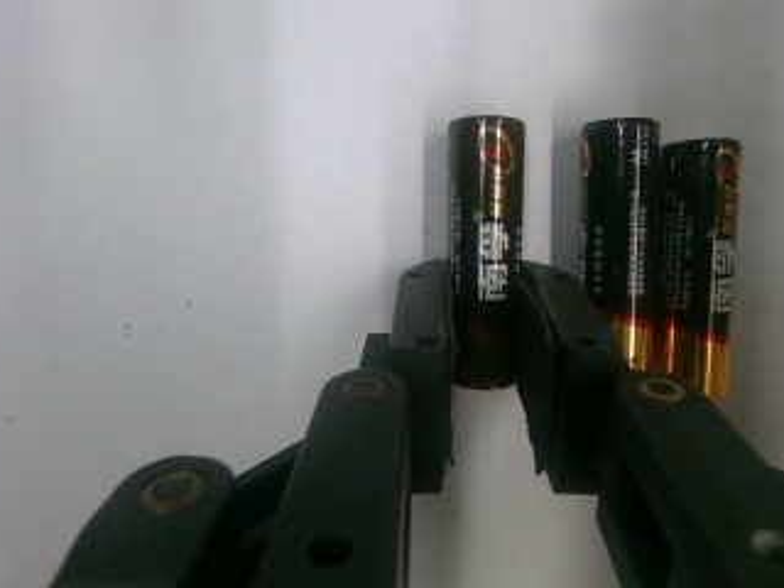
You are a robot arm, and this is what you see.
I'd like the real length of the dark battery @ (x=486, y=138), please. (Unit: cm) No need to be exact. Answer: 4
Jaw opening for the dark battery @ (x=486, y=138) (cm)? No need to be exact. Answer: 1
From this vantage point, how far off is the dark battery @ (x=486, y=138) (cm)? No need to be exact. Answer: 8
